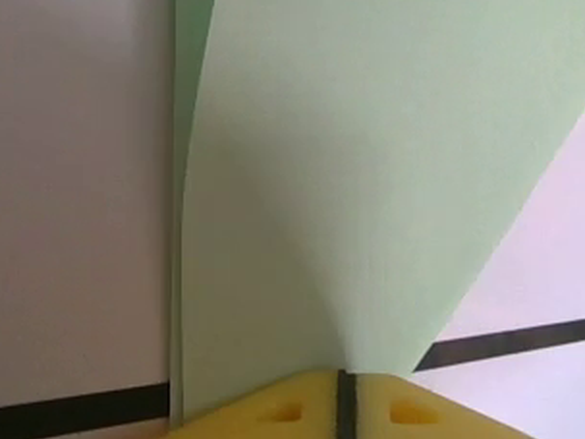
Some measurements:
The spot at pixel 82,323 has a depth from the camera of 0.08 meters.
The estimated depth of the spot at pixel 244,283 from the camera is 0.08 meters.
Weighing the spot at pixel 576,354 against the spot at pixel 394,24 for camera distance, the nearer is the spot at pixel 394,24.
